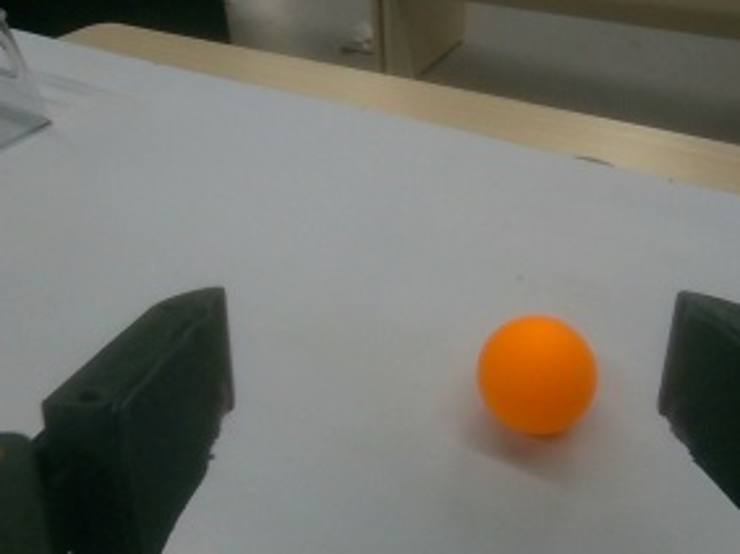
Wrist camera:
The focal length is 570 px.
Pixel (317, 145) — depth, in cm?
36.0 centimeters
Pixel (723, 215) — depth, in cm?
28.6 centimeters
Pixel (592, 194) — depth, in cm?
30.5 centimeters
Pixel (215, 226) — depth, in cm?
30.4 centimeters
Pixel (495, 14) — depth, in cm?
242.2 centimeters
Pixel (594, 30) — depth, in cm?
225.3 centimeters
